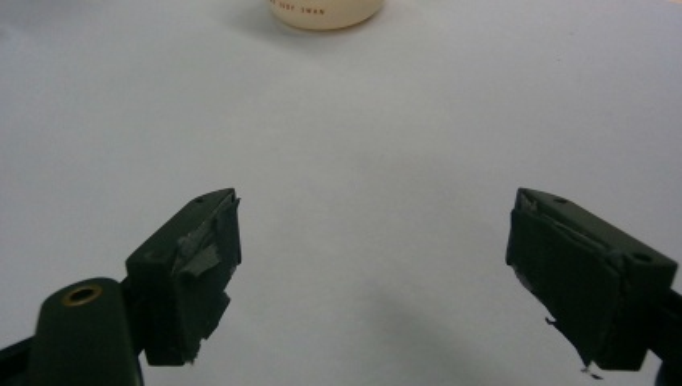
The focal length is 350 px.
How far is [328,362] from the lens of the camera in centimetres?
13.5

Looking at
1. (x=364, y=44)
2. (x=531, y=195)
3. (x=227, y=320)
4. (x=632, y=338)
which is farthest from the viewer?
(x=364, y=44)

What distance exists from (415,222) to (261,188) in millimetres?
82

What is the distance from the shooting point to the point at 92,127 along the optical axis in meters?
0.22

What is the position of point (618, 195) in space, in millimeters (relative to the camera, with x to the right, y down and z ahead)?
(138, 1, 172)

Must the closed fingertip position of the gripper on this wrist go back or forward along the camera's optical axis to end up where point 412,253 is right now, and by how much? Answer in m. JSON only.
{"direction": "forward", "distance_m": 0.048}

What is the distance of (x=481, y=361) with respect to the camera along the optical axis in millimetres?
132

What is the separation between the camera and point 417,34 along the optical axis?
0.877ft

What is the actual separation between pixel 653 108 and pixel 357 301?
212 mm

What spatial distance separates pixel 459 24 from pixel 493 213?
0.576 ft

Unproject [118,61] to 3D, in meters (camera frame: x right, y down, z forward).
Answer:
(-0.171, -0.101, 0.268)

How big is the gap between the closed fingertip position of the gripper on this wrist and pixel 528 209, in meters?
0.05

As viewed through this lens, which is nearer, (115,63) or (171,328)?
(171,328)

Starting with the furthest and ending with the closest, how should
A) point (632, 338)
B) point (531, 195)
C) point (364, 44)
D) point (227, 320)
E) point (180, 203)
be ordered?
point (364, 44) > point (180, 203) > point (227, 320) > point (531, 195) > point (632, 338)

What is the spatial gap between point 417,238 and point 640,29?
0.822 feet

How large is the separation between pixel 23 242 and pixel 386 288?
182mm

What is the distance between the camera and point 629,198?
0.560 feet

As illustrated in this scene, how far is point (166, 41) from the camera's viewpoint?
0.28 metres

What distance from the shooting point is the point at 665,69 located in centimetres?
22.7

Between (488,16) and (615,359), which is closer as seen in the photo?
(615,359)

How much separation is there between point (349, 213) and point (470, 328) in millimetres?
74

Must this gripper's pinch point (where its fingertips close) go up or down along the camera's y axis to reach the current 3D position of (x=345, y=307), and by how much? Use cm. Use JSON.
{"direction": "down", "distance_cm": 4.2}

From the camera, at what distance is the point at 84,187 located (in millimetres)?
194

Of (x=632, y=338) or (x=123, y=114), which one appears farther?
(x=123, y=114)

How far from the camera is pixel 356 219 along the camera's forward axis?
0.563 feet

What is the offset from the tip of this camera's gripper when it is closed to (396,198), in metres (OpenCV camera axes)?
(0.020, -0.003, 0.066)

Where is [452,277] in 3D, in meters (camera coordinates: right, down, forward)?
(0.049, 0.037, 0.152)
